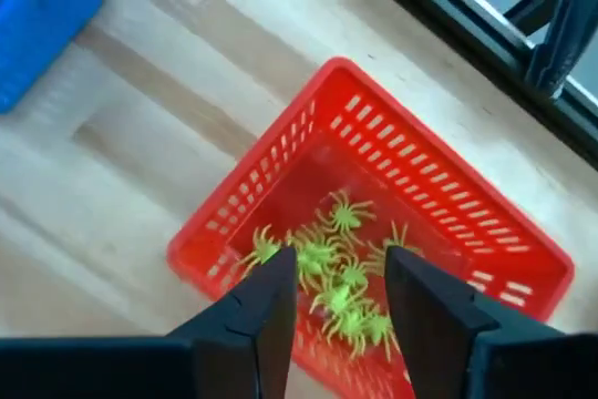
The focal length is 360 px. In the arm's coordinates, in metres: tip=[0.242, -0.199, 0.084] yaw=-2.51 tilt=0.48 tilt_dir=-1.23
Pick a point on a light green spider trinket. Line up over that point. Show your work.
Light green spider trinket: at (346, 215)
Spot straight below the gripper: (308, 250)
Gap right in the image ~ 0.021 m
Gap up in the image ~ 0.019 m
Image right, in the arm's axes = (cos(yaw), sin(yaw)) = (cos(-2.51), sin(-2.51)) = (-0.807, -0.590)
Image up, in the arm's axes = (-sin(yaw), cos(yaw)) = (0.590, -0.807)
Move = gap right * image right + gap up * image up = 0.021 * (-0.807, -0.590) + 0.019 * (0.590, -0.807) = (-0.006, -0.028) m
Target = tip + move = (0.242, -0.199) + (-0.006, -0.028) = (0.236, -0.227) m
Distance to move = sqrt((-0.006)**2 + (-0.028)**2) = 0.029 m
Lined up already (within 0.02 m)? 0.029 >= 0.02, so no
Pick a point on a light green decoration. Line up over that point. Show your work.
Light green decoration: at (373, 264)
Spot straight below the gripper: (308, 250)
Gap right in the image ~ 0.038 m
Gap up in the image ~ -0.009 m
Image right, in the arm's axes = (cos(yaw), sin(yaw)) = (cos(-2.51), sin(-2.51)) = (-0.807, -0.590)
Image up, in the arm's axes = (-sin(yaw), cos(yaw)) = (0.590, -0.807)
Move = gap right * image right + gap up * image up = 0.038 * (-0.807, -0.590) + (-0.009) * (0.590, -0.807) = (-0.036, -0.015) m
Target = tip + move = (0.242, -0.199) + (-0.036, -0.015) = (0.206, -0.214) m
Distance to move = sqrt((-0.036)**2 + (-0.015)**2) = 0.039 m
Lined up already (within 0.02 m)? 0.039 >= 0.02, so no
